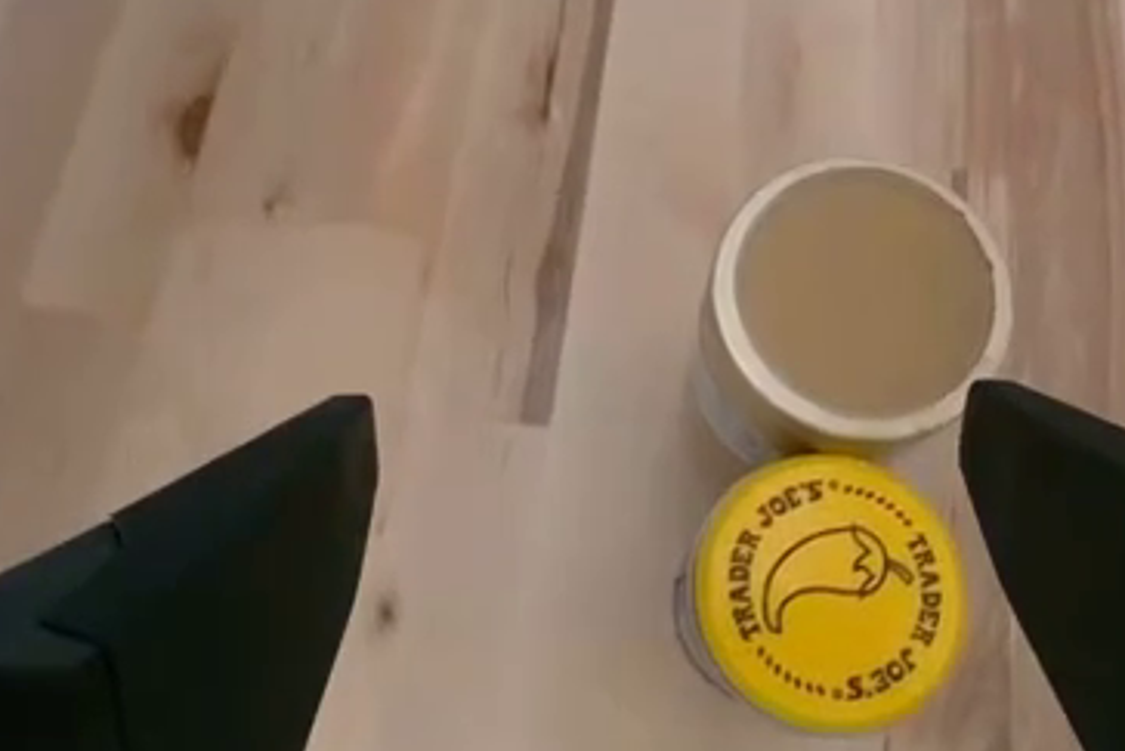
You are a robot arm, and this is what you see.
Depth of the tan jar at [851, 304] from the viewer? No need to be exact. -> 20 cm
Depth of the yellow jar at [826, 585] from the viewer? No need to be exact. -> 18 cm
Can I get the width of the yellow jar at [826, 585]? No need to be exact. -> 5 cm
